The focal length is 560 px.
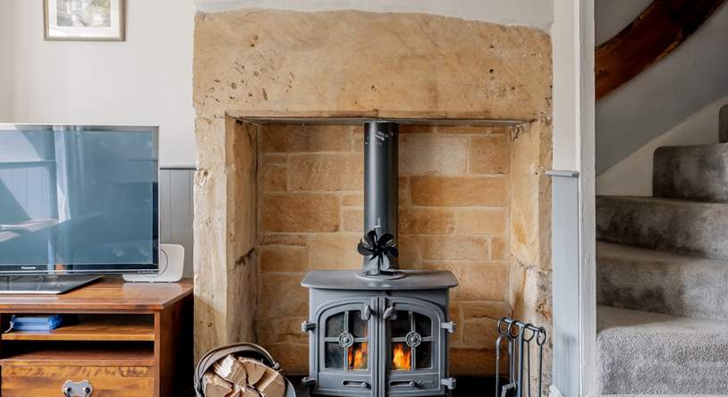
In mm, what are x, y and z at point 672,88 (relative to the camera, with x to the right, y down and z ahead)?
(1578, -563, 2766)

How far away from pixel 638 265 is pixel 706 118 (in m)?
1.11

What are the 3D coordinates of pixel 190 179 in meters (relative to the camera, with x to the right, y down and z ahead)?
(-0.86, -0.10, 2.87)

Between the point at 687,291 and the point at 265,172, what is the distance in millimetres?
1941

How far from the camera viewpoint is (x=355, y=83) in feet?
7.49

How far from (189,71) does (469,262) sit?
1.72m

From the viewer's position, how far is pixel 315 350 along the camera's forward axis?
7.68ft

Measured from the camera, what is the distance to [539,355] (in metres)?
2.18

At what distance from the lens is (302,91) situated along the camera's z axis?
2300mm

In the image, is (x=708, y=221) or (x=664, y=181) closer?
(x=708, y=221)

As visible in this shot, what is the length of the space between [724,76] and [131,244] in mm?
2964

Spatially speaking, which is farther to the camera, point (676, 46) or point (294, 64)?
point (676, 46)

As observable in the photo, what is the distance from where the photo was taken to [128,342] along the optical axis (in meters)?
2.50

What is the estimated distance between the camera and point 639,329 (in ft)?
6.61

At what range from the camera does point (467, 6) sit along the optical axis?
223 cm

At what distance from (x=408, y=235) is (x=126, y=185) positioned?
1.30 m

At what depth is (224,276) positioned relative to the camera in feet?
7.84

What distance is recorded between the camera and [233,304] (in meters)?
2.46

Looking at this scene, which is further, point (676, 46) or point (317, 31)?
point (676, 46)

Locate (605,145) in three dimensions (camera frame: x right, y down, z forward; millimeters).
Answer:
(1249, -275, 2823)

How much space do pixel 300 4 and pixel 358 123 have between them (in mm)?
652
